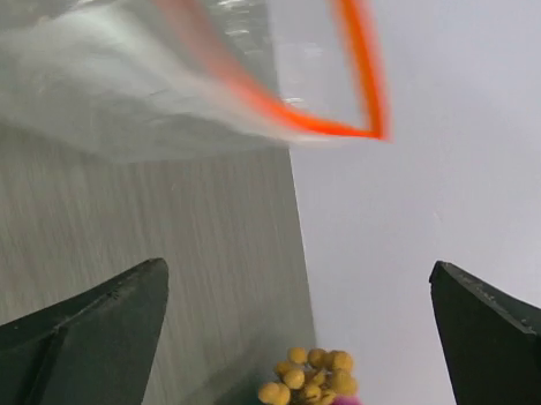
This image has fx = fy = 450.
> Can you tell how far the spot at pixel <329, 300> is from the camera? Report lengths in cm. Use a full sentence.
The spot at pixel <329, 300> appears at a camera distance of 72 centimeters.
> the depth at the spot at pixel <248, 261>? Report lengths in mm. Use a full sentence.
The distance between the lens and the spot at pixel <248, 261> is 568 millimeters.
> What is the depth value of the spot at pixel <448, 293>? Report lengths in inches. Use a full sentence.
Seen from the camera, the spot at pixel <448, 293> lies at a depth of 5 inches.
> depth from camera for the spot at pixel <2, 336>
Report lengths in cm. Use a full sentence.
Looking through the camera, the spot at pixel <2, 336> is about 9 centimeters away.
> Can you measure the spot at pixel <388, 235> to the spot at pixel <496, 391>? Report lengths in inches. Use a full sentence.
The distance separating the spot at pixel <388, 235> and the spot at pixel <496, 391> is roughly 22 inches.
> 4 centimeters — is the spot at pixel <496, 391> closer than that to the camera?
No.
